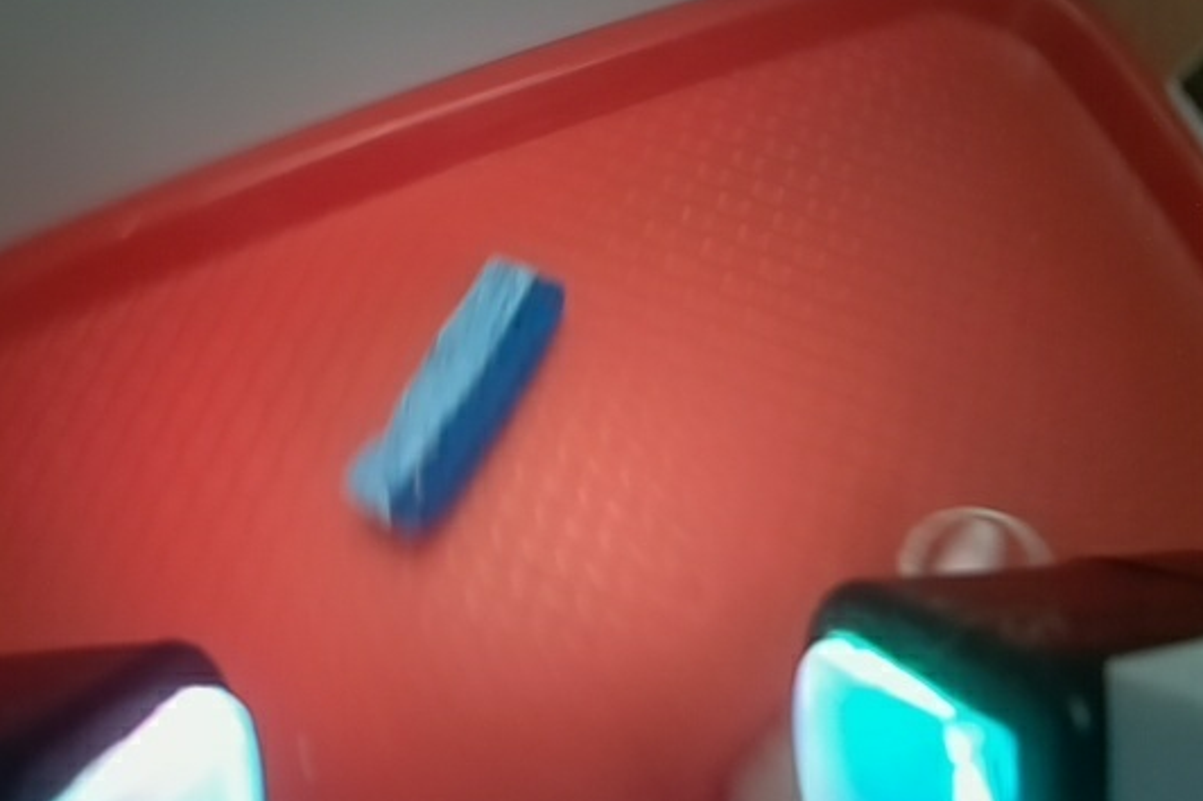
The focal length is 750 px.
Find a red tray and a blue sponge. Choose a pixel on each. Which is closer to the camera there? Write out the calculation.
Red tray: pixel (898, 259), depth: about 21.1 cm
Blue sponge: pixel (410, 474), depth: about 17.9 cm
Compare the depths: 17.9 < 21.1
Answer: blue sponge
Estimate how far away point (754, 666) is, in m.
0.181
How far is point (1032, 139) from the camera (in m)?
0.224
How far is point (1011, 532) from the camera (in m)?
0.188
